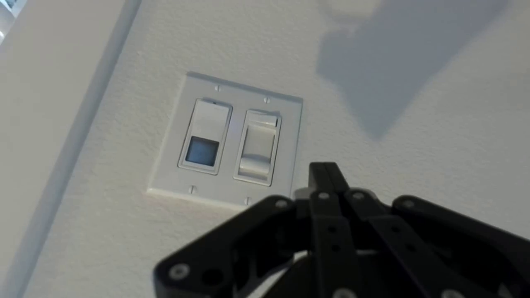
the plate - width: 0.115 m.
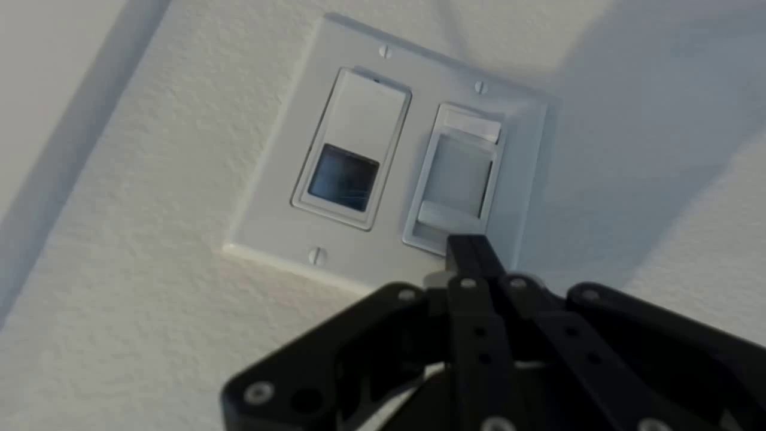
the switch plate - width: 0.113 m.
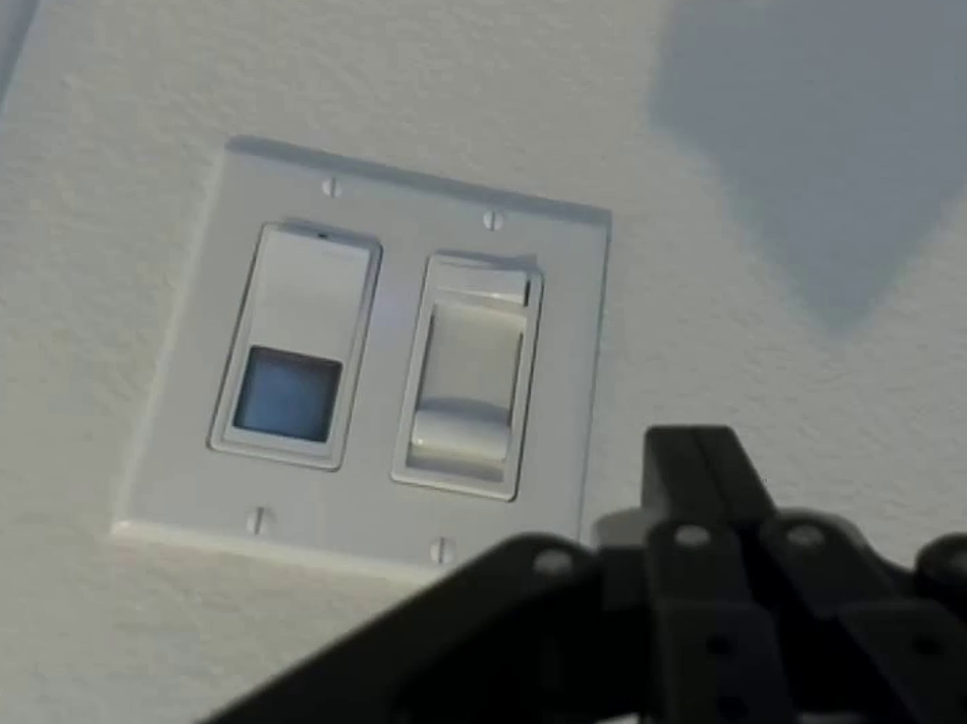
the white wall plate - width: 0.115 m.
